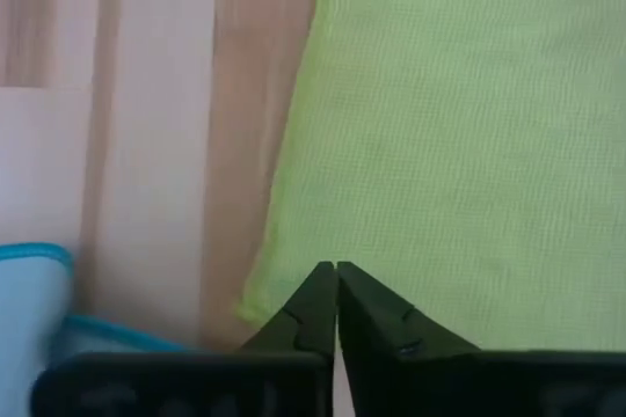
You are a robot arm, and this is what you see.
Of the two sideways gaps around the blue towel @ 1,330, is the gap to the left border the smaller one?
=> yes
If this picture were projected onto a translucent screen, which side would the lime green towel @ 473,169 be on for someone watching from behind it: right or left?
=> left
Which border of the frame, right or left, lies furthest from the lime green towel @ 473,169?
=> left
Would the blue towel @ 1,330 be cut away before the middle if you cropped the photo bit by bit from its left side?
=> yes
